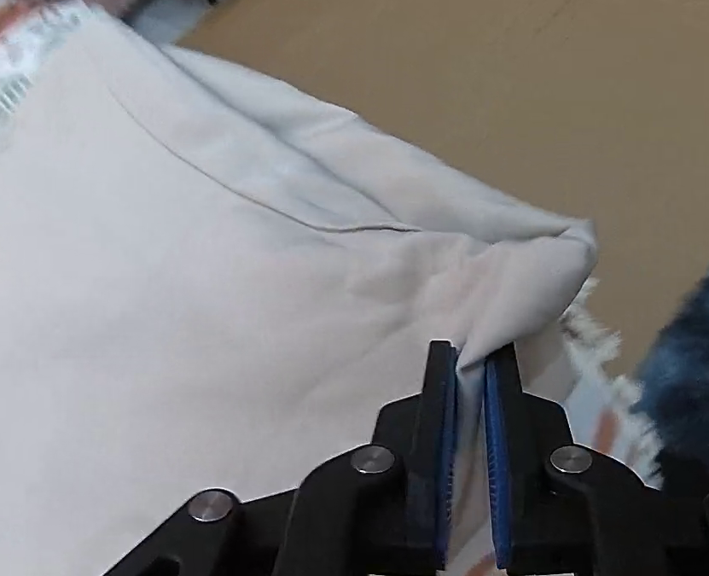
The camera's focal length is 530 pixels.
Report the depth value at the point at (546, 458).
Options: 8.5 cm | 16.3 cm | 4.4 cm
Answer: 8.5 cm
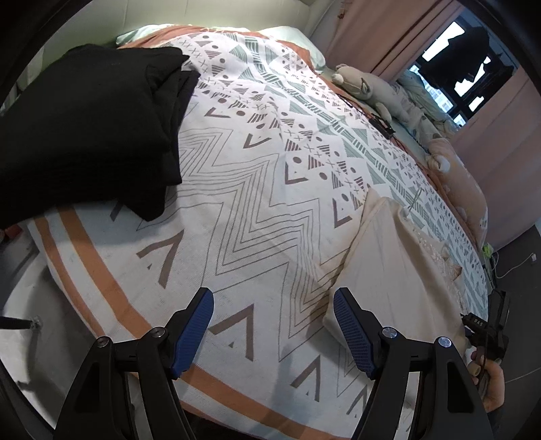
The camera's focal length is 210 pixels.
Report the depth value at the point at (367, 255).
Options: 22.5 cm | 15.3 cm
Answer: 22.5 cm
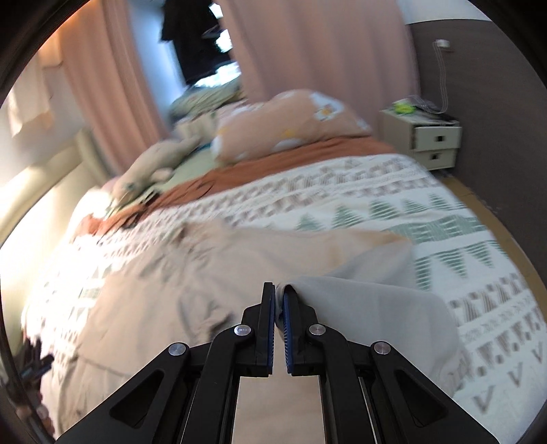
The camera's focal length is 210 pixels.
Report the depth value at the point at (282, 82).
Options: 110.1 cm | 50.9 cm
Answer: 110.1 cm
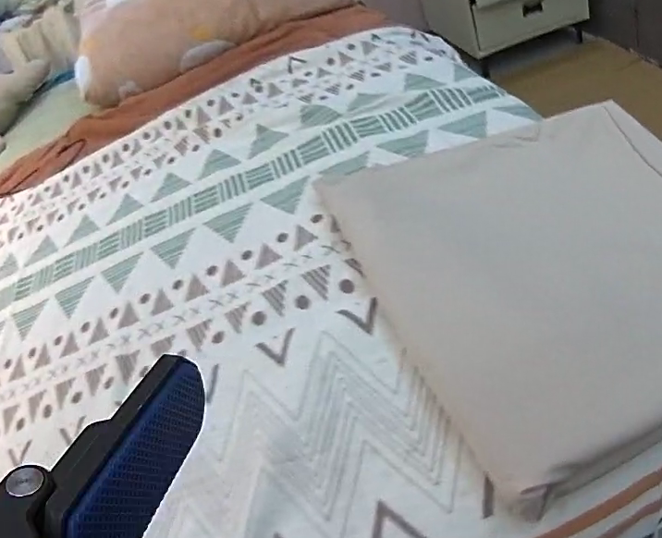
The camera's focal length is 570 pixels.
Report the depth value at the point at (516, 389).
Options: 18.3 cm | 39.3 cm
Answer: 39.3 cm
